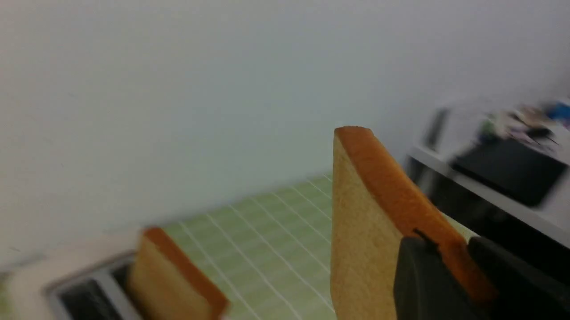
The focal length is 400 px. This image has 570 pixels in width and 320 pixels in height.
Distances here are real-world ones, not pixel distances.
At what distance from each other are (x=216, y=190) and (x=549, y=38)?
1.11 m

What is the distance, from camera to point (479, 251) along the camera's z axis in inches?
4.13

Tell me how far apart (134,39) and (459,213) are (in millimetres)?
893

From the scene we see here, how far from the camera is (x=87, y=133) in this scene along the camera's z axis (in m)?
0.52

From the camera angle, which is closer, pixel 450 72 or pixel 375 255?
pixel 375 255

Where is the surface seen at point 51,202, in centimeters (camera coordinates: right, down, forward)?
(-31.5, 5.0, 54.1)

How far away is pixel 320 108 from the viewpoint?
2.562 ft

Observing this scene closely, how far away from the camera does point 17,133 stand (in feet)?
1.52

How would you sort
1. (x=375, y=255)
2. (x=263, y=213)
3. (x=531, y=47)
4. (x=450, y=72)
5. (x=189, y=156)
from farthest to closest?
1. (x=531, y=47)
2. (x=450, y=72)
3. (x=263, y=213)
4. (x=189, y=156)
5. (x=375, y=255)

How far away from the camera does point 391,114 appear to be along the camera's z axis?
0.94 meters

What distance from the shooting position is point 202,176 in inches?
27.00

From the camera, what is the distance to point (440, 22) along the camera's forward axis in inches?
34.10

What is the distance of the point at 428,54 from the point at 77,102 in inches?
28.54

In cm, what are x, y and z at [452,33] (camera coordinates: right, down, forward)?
(37.3, -29.8, 91.2)

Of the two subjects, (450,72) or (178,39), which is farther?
(450,72)

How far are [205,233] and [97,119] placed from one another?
242 millimetres

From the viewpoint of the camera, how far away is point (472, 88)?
111.4cm

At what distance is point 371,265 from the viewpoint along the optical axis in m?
0.15

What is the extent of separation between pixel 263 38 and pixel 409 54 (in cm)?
38.7

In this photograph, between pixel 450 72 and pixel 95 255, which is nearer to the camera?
pixel 95 255

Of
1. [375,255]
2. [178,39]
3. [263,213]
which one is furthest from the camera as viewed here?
[263,213]

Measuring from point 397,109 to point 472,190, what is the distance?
267mm

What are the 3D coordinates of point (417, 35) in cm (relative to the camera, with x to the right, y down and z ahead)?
(27.0, -26.9, 84.0)
